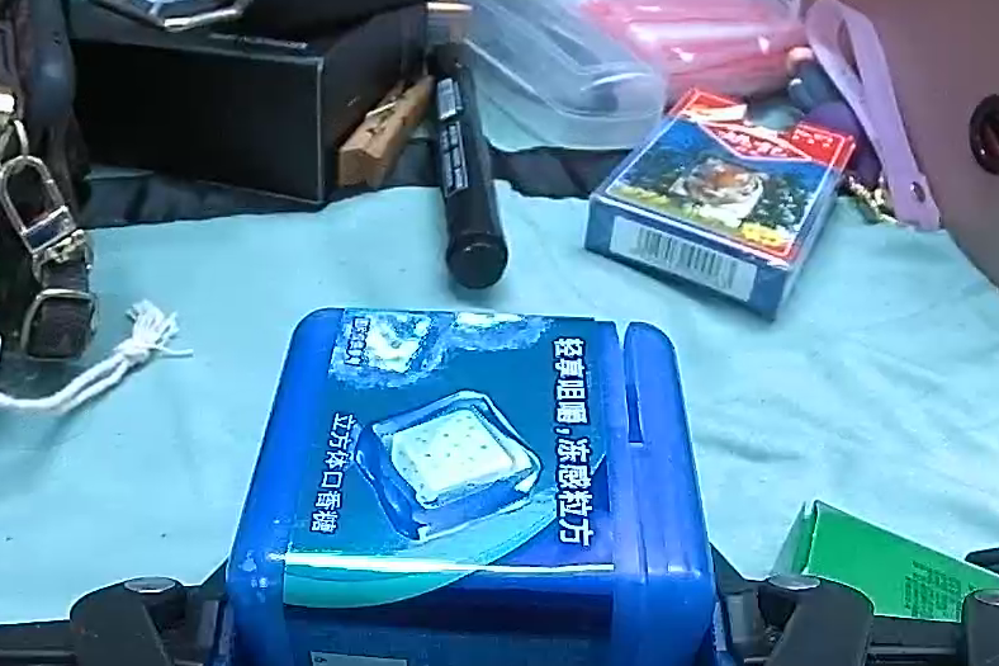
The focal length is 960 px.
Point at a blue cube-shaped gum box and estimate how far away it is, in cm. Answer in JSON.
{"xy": [465, 495], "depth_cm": 10.6}
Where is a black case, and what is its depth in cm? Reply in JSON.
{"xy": [226, 89], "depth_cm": 25.4}
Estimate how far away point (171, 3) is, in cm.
25.2
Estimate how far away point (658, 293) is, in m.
0.25
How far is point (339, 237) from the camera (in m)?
0.26
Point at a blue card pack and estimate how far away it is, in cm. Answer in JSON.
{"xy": [720, 199], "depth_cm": 26.3}
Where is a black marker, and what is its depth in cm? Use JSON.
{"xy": [465, 165], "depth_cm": 25.5}
